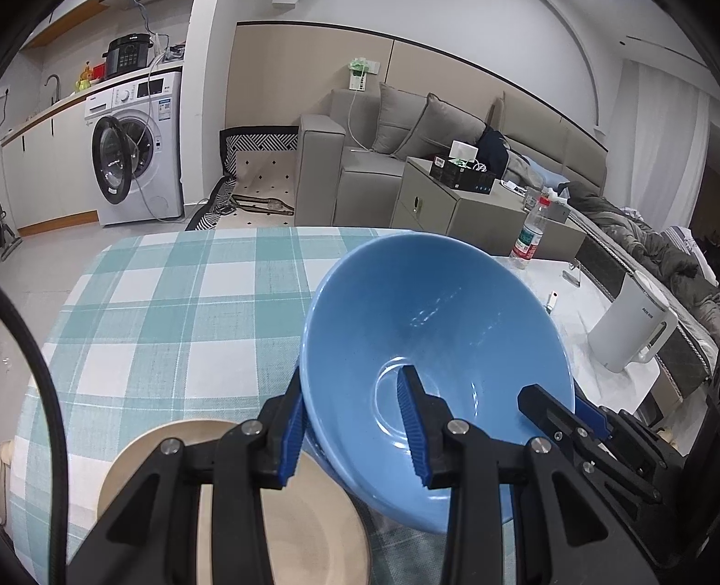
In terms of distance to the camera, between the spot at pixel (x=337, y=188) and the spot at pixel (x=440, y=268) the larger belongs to the spot at pixel (x=337, y=188).
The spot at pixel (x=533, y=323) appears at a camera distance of 16.9 cm.
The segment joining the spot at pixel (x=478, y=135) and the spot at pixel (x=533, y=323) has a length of 162.7 cm.
